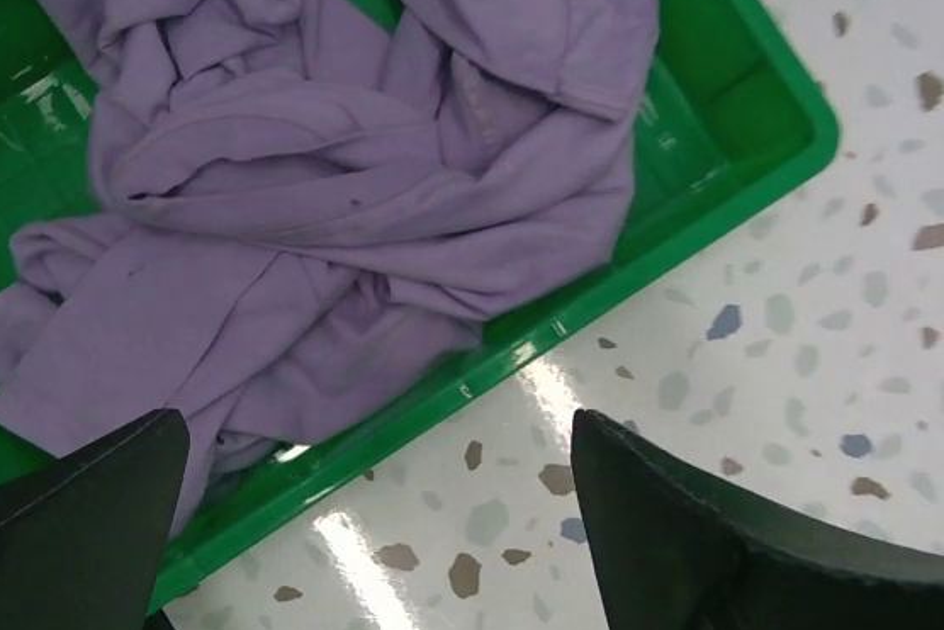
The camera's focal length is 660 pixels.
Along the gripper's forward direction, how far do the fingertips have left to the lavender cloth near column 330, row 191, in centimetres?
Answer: 13.6 cm
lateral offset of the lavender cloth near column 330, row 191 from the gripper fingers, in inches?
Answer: left: 0.9 in
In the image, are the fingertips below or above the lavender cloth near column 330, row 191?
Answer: below
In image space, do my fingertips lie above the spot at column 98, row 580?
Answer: yes
